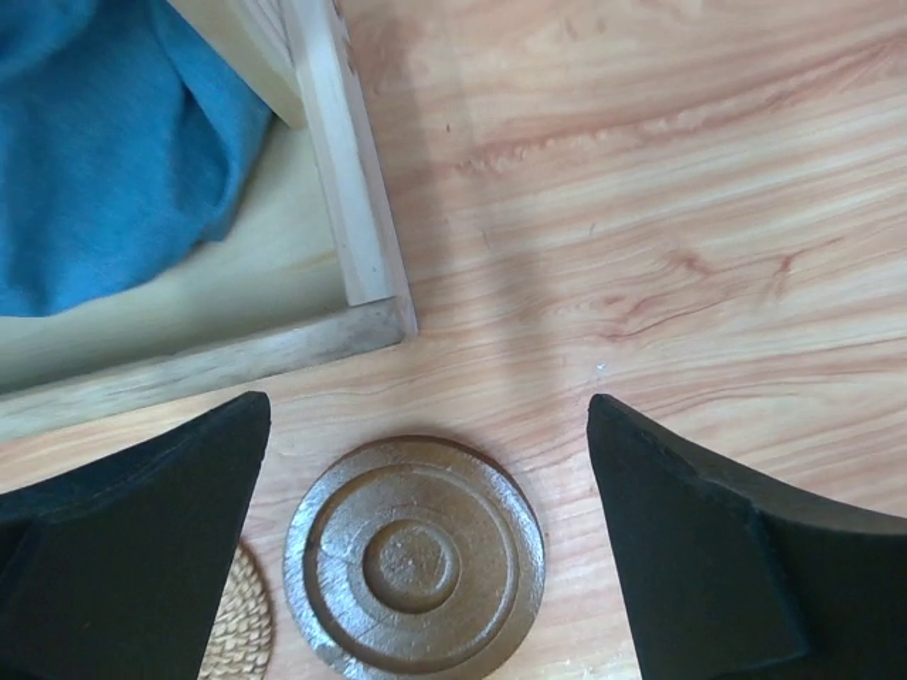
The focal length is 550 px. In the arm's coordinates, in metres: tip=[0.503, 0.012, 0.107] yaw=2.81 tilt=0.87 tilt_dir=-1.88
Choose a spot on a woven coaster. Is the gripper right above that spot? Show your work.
Woven coaster: pixel (237, 652)
Spot straight below the gripper: (441, 383)
Error right in the picture: about -0.089 m
Error up in the picture: about -0.117 m
Picture right, in the arm's axes = (cos(yaw), sin(yaw)) = (cos(2.81), sin(2.81)) = (-0.946, 0.326)
Picture up, in the arm's axes = (-sin(yaw), cos(yaw)) = (-0.326, -0.946)
Move = error right * picture right + error up * picture up = -0.089 * (-0.946, 0.326) + (-0.117) * (-0.326, -0.946) = (0.122, 0.082) m
Target = tip + move = (0.503, 0.012) + (0.122, 0.082) = (0.625, 0.094) m
Distance to move = sqrt(0.122^2 + 0.082^2) = 0.147 m
Lined up (within 0.02 m)? 0.147 >= 0.02, so no
